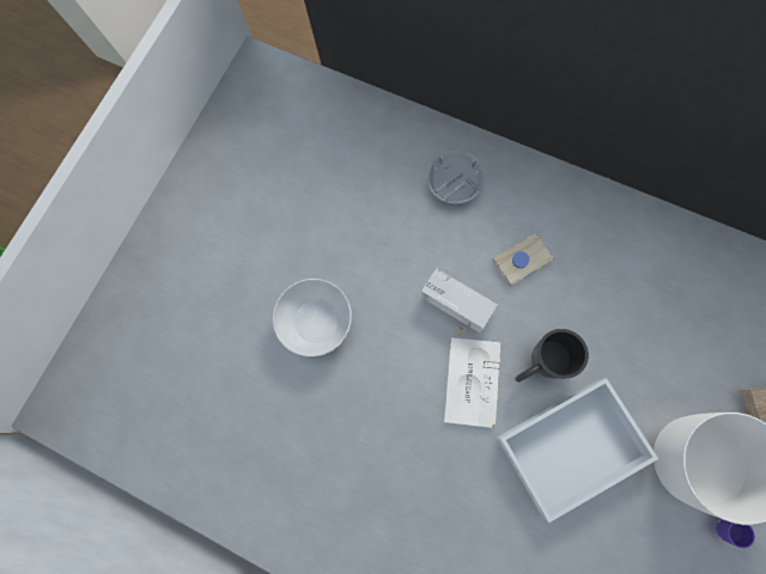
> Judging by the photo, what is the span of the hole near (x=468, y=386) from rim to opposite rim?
3.8 cm.
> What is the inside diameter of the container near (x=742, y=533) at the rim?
3.2 cm.
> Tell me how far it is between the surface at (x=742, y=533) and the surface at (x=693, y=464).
10.8 cm.
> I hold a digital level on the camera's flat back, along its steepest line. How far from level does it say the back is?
14 degrees.
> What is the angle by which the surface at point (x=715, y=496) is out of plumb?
90 degrees.
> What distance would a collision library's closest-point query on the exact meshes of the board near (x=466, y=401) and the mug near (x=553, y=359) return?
2.8 cm.
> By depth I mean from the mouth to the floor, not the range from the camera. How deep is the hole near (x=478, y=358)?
0.7 cm.
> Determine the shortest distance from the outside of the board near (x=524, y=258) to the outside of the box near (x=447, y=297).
4.7 cm.
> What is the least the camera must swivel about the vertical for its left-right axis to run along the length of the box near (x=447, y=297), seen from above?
33 degrees.
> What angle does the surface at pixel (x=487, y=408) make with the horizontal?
0 degrees.
